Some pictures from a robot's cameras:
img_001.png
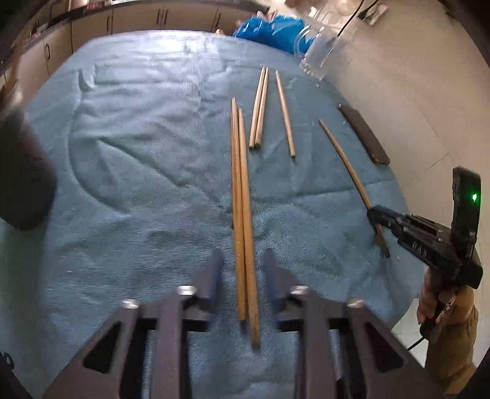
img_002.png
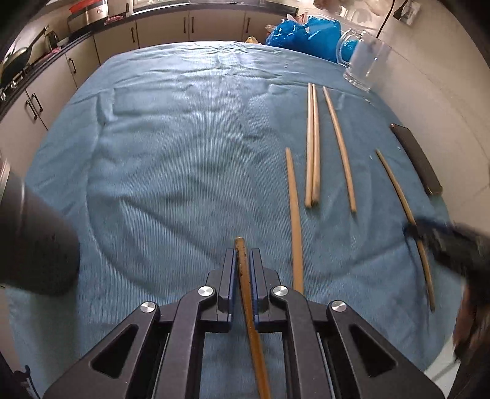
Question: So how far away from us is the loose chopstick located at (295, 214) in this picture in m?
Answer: 0.148 meters

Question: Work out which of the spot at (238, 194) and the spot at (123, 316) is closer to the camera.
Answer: The spot at (123, 316)

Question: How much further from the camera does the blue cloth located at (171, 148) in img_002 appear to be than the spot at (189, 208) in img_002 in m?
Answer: 0.023 meters

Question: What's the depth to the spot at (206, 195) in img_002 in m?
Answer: 0.146 meters

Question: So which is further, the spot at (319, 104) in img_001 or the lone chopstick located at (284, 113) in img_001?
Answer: The spot at (319, 104) in img_001

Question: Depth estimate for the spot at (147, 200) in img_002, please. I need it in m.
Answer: 0.137 meters

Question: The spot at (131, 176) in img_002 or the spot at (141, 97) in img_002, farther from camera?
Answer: The spot at (141, 97) in img_002

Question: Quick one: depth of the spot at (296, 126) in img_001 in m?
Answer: 0.241 meters

